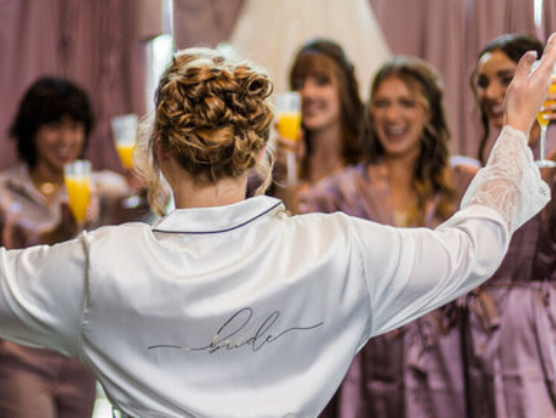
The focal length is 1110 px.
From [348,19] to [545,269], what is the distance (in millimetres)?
1306

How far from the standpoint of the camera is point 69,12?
144 inches

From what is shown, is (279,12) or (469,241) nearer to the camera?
(469,241)

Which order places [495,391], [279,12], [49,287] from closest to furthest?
[49,287]
[495,391]
[279,12]

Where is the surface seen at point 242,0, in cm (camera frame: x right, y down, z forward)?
(-12, -69, 367)

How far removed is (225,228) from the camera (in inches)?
60.1

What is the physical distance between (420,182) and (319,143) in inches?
18.8

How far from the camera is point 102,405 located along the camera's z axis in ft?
14.8

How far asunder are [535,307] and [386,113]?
60 centimetres

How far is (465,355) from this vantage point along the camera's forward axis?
2.75 metres

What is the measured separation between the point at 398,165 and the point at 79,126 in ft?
2.85

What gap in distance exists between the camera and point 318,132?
3202 mm

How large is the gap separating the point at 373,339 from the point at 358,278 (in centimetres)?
126

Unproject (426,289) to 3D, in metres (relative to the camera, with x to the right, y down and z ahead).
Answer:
(0.21, 0.11, 1.57)

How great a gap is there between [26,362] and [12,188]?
478mm

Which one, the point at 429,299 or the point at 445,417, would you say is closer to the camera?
the point at 429,299

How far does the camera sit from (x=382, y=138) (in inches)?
112

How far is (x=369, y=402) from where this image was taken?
2.80 metres

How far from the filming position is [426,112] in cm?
282

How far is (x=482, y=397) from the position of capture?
105 inches

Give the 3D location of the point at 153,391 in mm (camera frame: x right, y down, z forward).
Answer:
(-171, 251, 1519)

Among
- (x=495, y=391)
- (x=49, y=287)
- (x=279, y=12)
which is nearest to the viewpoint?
(x=49, y=287)
